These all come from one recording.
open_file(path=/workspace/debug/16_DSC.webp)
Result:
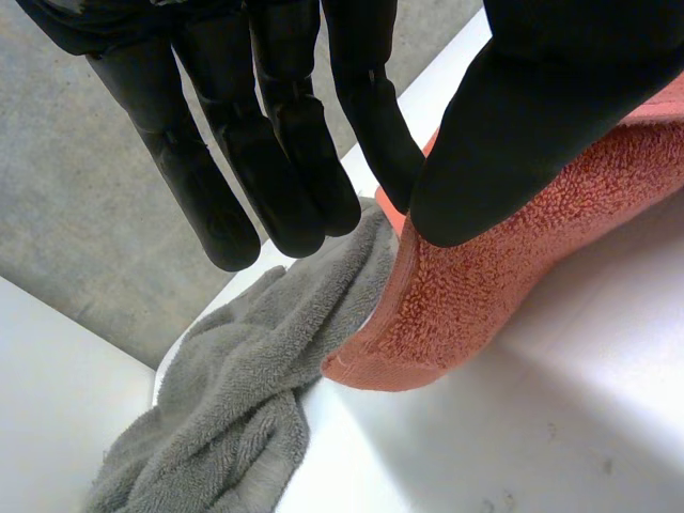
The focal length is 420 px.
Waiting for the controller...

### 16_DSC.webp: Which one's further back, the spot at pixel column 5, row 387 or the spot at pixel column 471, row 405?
the spot at pixel column 5, row 387

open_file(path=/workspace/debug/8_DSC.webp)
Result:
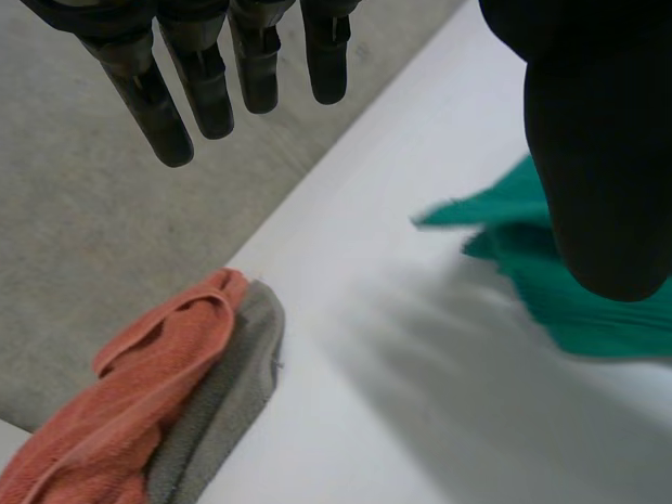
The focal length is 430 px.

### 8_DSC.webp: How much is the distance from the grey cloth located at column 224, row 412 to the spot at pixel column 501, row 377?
20.8 cm

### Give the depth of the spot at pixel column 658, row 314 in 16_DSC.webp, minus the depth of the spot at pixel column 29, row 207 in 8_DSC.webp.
-39.6 cm

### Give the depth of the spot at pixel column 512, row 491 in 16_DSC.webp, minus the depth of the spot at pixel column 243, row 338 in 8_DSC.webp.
-20.6 cm

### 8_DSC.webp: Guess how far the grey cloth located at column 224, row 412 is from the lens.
31.7 cm

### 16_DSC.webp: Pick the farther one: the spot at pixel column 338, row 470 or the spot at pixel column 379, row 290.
the spot at pixel column 379, row 290

